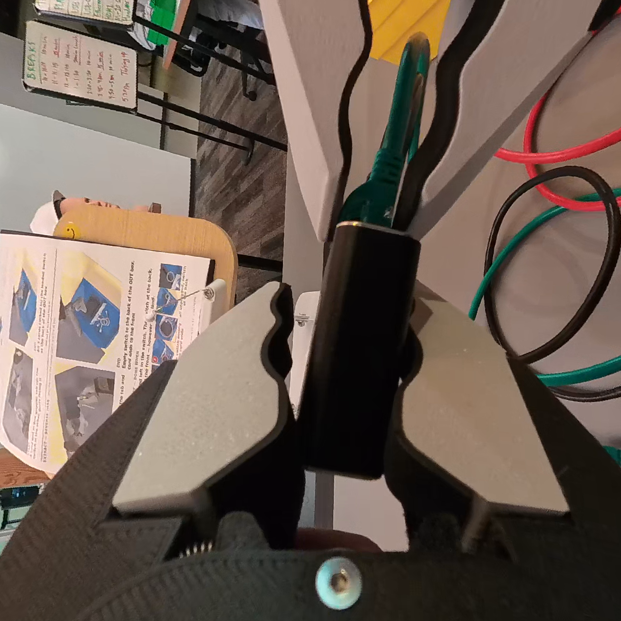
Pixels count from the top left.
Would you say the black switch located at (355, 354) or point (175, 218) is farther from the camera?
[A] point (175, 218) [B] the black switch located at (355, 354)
A
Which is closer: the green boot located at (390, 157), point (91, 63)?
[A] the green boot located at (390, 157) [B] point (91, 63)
A
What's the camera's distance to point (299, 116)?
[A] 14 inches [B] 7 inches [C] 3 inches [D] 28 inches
C
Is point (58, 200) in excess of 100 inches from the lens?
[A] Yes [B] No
B
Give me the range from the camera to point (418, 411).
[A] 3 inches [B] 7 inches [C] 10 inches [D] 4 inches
A
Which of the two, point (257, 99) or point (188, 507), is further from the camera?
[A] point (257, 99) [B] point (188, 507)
A
